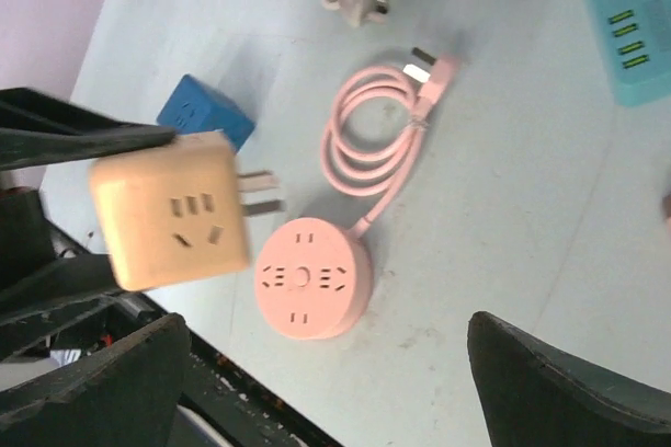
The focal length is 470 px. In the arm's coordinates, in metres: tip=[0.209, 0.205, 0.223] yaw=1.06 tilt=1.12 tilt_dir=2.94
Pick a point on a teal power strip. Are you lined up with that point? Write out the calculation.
Teal power strip: at (655, 37)
Where the gripper would land, going straight down: (497, 326)
Offset right in the picture: about 0.108 m
Offset up in the picture: about 0.165 m
Picture right, in the arm's axes = (cos(yaw), sin(yaw)) = (cos(1.06), sin(1.06)) = (0.489, 0.872)
Picture up, in the arm's axes = (-sin(yaw), cos(yaw)) = (-0.872, 0.489)
Move = offset right * picture right + offset up * picture up = 0.108 * (0.489, 0.872) + 0.165 * (-0.872, 0.489) = (-0.091, 0.175) m
Goal = tip + move = (0.209, 0.205) + (-0.091, 0.175) = (0.118, 0.380) m
Distance to move = sqrt((-0.091)^2 + 0.175^2) = 0.197 m
Lined up (within 0.02 m)? 0.197 >= 0.02, so no
